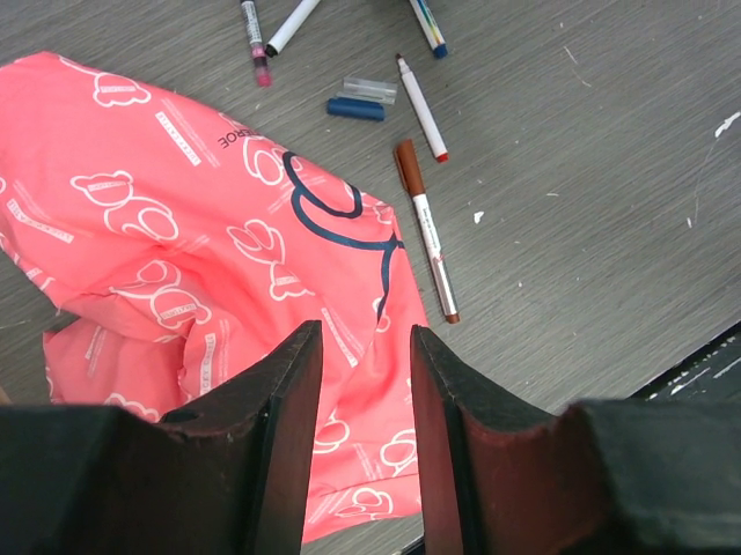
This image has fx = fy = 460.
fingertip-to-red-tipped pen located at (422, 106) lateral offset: 39 mm to the right
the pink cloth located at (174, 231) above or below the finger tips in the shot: above
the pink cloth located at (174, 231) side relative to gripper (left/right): left
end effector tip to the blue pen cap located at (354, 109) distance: 230 mm
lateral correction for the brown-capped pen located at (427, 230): right
